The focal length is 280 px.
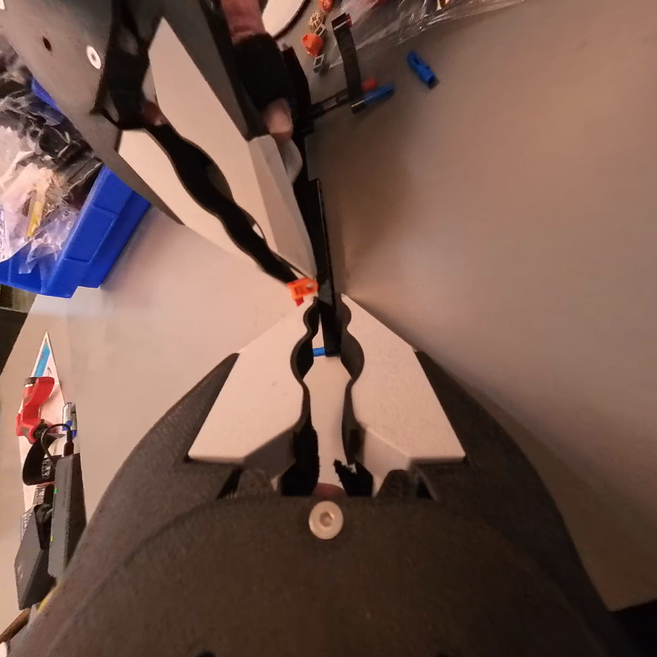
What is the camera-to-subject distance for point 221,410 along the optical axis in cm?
7.4

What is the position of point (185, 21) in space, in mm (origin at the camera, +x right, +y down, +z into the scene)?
(-45, -96, 86)

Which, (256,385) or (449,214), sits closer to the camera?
(256,385)

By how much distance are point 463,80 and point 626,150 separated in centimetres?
7.7

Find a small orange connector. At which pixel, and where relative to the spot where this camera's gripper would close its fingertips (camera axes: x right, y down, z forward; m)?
(301,288), offset (-0.014, -0.006, -0.005)

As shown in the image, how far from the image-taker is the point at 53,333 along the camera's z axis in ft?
1.680

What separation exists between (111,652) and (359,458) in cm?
5.3

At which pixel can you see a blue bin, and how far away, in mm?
(96, 242), 301 mm

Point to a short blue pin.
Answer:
[319,351]

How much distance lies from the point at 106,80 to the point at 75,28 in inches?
0.55

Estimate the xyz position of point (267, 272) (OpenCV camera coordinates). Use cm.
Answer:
(-3.2, -2.9, 14.4)

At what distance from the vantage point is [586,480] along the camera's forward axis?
0.091 metres

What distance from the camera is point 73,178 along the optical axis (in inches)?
11.00

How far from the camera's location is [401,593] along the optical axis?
0.041 meters

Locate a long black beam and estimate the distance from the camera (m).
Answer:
(325, 248), 0.156 m

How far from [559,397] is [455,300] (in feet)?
0.165

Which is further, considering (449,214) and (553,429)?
(449,214)

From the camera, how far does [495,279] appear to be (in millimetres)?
113

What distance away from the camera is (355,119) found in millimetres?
165

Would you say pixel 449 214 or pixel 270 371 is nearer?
pixel 270 371

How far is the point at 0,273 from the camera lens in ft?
0.988
